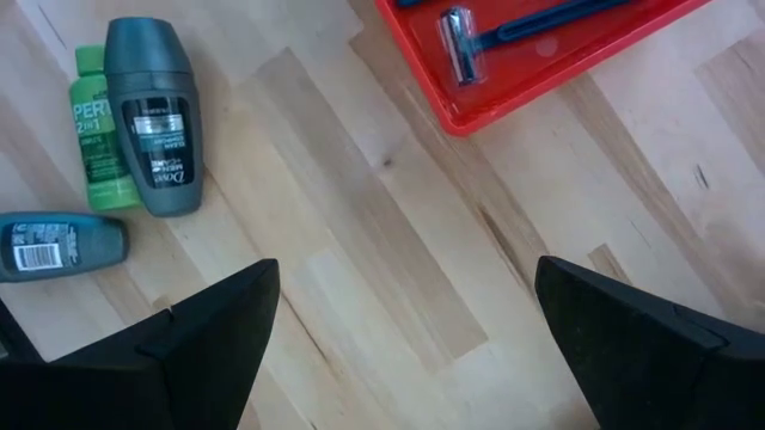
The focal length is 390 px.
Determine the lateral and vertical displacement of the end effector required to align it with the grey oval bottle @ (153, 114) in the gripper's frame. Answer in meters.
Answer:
Left: 0.136m, up: 0.034m.
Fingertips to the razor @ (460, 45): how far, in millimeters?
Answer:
Around 152mm.
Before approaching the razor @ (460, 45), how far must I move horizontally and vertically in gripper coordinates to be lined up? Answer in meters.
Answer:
Right: 0.031m, up: 0.068m.
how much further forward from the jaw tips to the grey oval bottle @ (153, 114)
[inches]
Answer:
Around 4.7in.
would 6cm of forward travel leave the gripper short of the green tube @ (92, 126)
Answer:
Yes.
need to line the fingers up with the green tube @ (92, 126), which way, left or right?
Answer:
Left.
